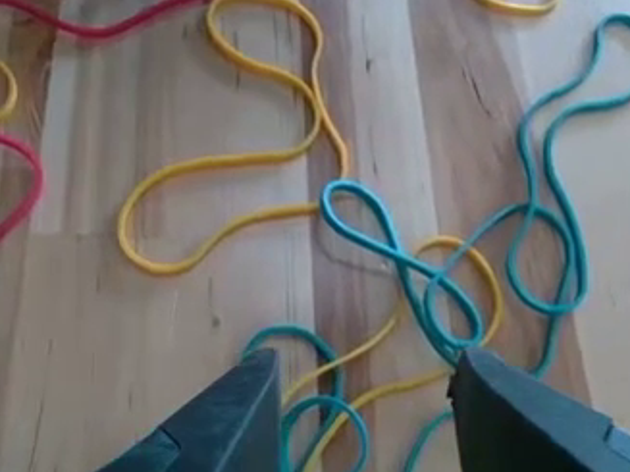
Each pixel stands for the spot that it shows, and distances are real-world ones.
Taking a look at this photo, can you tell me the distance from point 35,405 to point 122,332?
0.099ft

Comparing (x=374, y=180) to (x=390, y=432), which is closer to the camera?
(x=390, y=432)

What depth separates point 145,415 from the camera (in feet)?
0.567

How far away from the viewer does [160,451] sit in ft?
0.214

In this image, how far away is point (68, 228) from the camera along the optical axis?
7.60 inches

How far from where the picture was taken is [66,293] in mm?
184

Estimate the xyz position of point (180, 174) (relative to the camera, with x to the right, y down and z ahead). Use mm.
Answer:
(-44, -20, 207)

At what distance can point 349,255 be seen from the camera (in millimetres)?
204

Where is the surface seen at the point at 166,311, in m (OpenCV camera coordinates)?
(-0.044, 0.023, 0.187)

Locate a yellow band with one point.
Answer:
[249, 158]

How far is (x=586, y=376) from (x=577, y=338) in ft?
0.042

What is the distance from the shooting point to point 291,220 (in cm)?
20.6

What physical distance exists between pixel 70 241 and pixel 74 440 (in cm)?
6.0

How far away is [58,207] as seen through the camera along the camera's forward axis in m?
0.195

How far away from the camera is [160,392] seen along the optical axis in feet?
0.579

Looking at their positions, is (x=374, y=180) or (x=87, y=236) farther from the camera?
(x=374, y=180)

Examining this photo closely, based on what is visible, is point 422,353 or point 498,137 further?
point 498,137

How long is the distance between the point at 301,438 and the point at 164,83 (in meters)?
0.129
